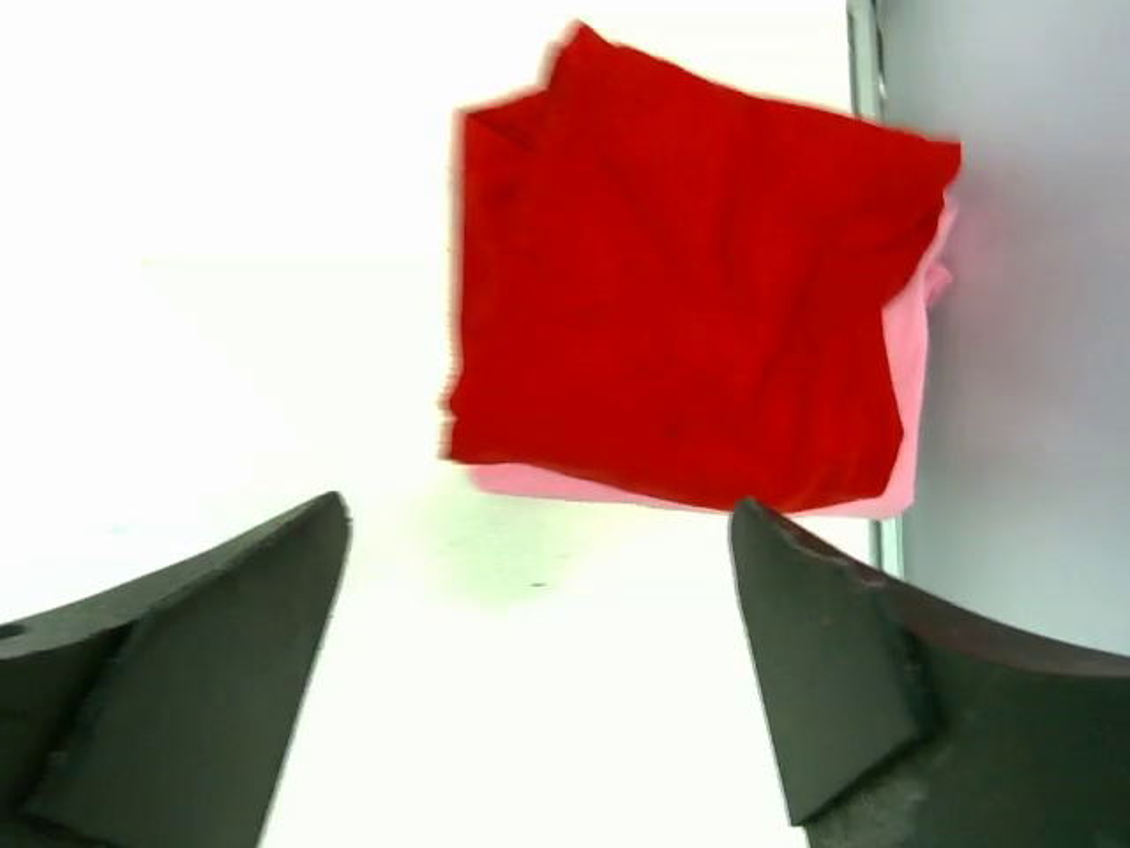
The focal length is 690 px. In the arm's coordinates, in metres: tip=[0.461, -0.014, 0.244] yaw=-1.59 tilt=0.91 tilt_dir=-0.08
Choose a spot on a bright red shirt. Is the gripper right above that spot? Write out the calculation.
Bright red shirt: at (689, 318)
Spot straight below the gripper: (521, 475)
Offset right in the picture ≈ 0.084 m
Offset up in the picture ≈ 0.081 m
Picture right, in the arm's axes = (cos(yaw), sin(yaw)) = (cos(-1.59), sin(-1.59)) = (-0.019, -1.000)
Picture up, in the arm's axes = (-sin(yaw), cos(yaw)) = (1.000, -0.019)
Move = offset right × picture right + offset up × picture up = 0.084 × (-0.019, -1.000) + 0.081 × (1.000, -0.019) = (0.079, -0.086) m
New position = tip + move = (0.461, -0.014) + (0.079, -0.086) = (0.540, -0.100) m
Length of the move = √(0.079² + (-0.086)²) = 0.117 m
Lined up (within 0.02 m)? 0.117 ≥ 0.02, so no
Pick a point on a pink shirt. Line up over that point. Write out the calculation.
Pink shirt: at (913, 371)
Spot straight below the gripper: (521, 475)
Offset right in the picture ≈ 0.204 m
Offset up in the picture ≈ 0.055 m
Picture right, in the arm's axes = (cos(yaw), sin(yaw)) = (cos(-1.59), sin(-1.59)) = (-0.019, -1.000)
Picture up, in the arm's axes = (-sin(yaw), cos(yaw)) = (1.000, -0.019)
Move = offset right × picture right + offset up × picture up = 0.204 × (-0.019, -1.000) + 0.055 × (1.000, -0.019) = (0.051, -0.205) m
New position = tip + move = (0.461, -0.014) + (0.051, -0.205) = (0.512, -0.219) m
Length of the move = √(0.051² + (-0.205)²) = 0.211 m
Already lined up (within 0.02 m)? 0.211 ≥ 0.02, so no
